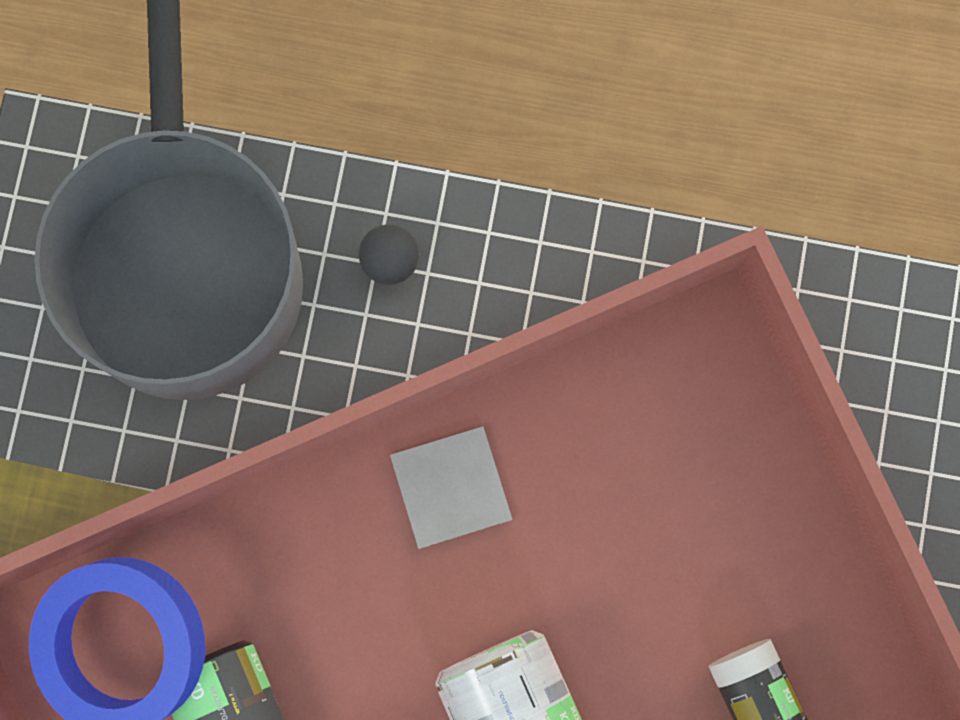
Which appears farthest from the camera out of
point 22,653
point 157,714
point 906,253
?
point 906,253

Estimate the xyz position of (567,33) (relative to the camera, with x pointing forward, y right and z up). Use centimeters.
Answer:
(199.6, 10.6, 39.5)

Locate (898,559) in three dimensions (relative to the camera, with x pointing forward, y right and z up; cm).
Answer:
(109.8, 27.9, -13.3)

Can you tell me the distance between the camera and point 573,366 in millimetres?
1168

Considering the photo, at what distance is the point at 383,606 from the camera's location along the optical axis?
1138 millimetres

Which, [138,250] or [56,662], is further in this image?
[138,250]

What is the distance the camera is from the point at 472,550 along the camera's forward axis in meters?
1.146

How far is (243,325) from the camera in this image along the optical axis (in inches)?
45.92

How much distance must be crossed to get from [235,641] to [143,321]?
23.4 centimetres

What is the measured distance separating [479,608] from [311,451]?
15.9 cm

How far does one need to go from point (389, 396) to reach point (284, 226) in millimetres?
154

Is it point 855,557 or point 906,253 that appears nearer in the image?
point 855,557

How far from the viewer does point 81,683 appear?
42.17 inches

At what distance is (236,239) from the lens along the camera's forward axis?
1.176 meters

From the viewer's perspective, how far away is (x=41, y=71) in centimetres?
197.3

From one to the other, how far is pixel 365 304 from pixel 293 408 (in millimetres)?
90

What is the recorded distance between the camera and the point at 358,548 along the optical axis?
45.04 inches
